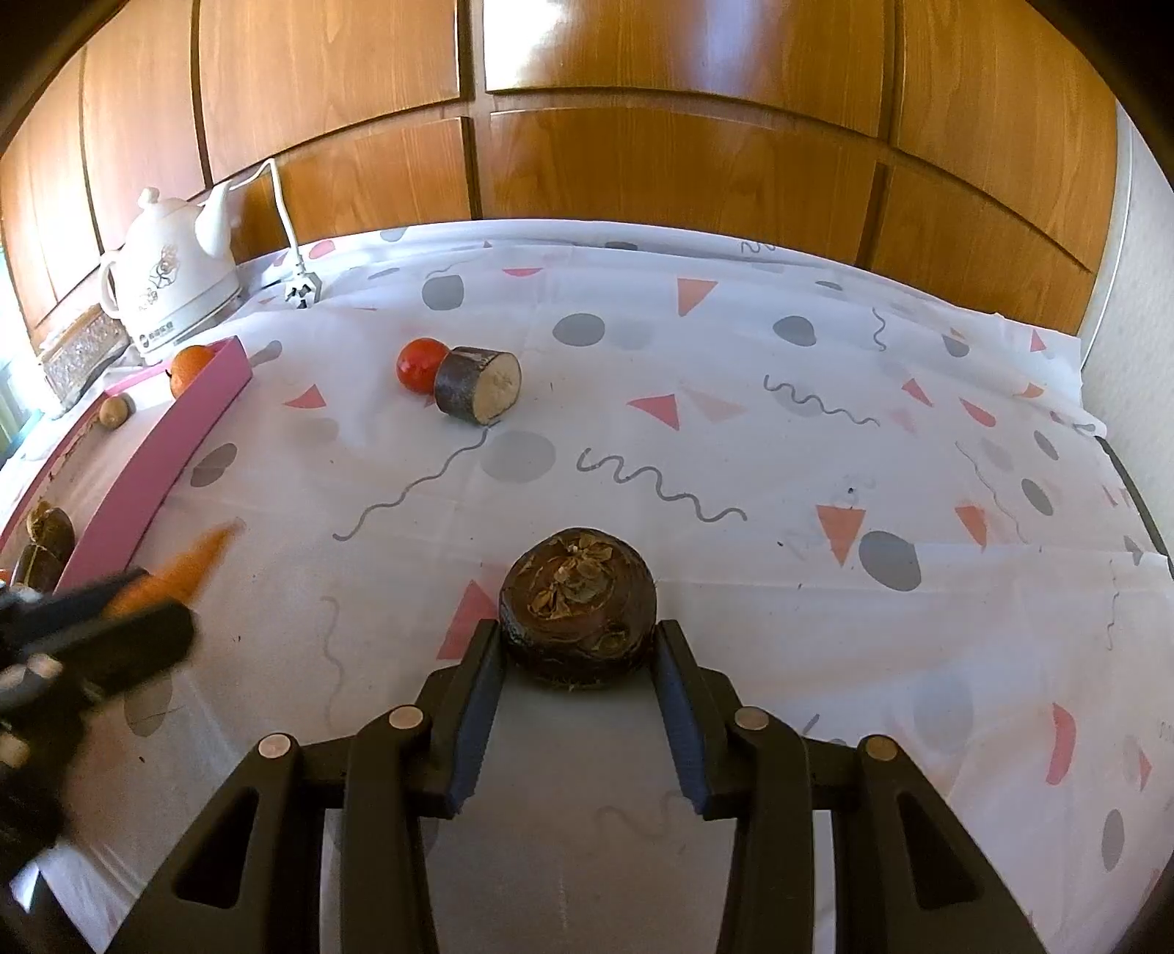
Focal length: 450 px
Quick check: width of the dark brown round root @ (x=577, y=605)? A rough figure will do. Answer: Just about 0.04m.
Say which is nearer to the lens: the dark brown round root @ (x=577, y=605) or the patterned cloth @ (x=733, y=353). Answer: The dark brown round root is in front.
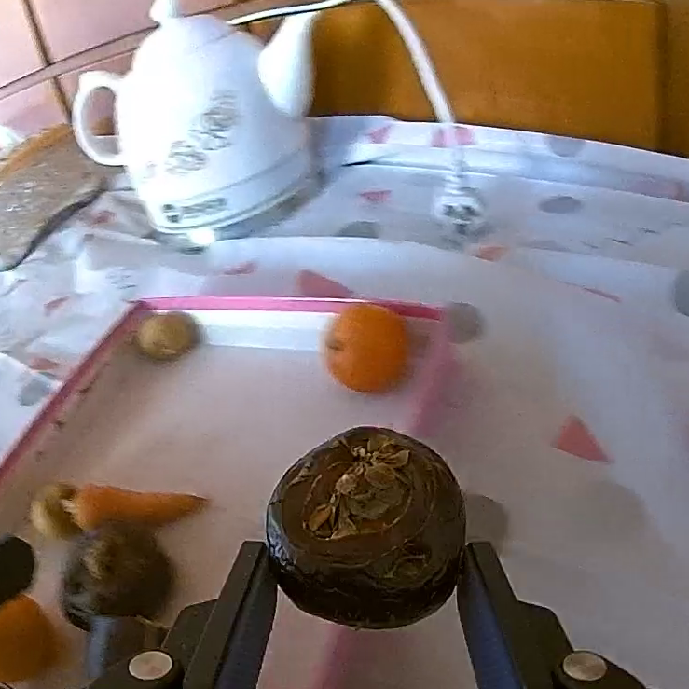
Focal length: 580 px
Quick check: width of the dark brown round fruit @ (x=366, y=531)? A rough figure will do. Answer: Just about 0.04m.
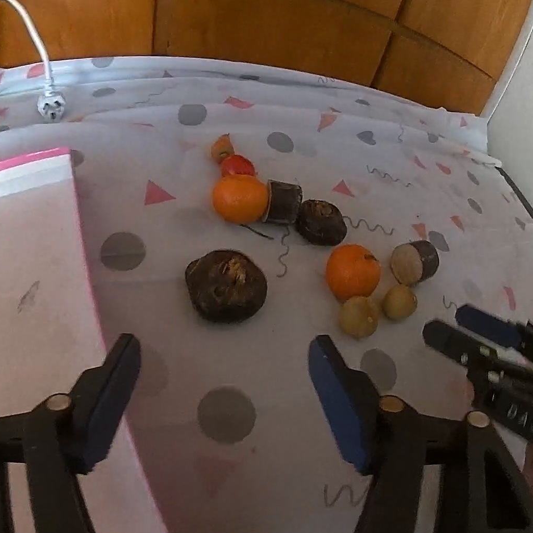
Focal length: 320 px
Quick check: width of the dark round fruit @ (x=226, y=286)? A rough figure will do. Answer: Just about 0.05m.
